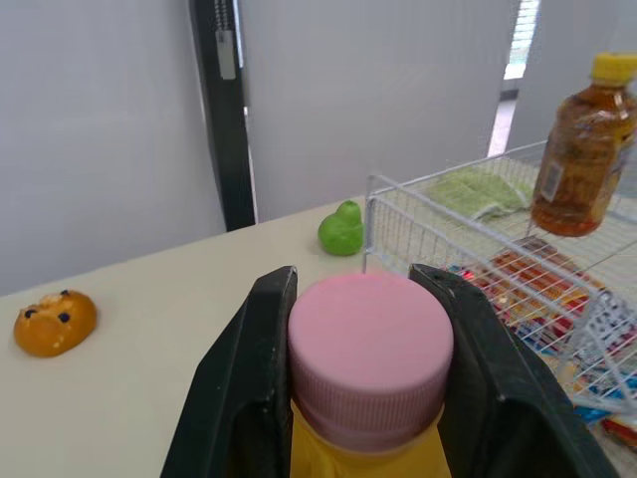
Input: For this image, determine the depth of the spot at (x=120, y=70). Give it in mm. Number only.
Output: 577
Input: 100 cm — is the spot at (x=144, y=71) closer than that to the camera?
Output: yes
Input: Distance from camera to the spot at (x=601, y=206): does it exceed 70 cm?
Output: no
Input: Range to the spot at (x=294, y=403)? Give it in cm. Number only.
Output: 7.5
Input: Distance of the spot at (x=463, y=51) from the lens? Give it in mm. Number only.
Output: 897
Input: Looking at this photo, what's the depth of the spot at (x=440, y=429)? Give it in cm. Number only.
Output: 7.6
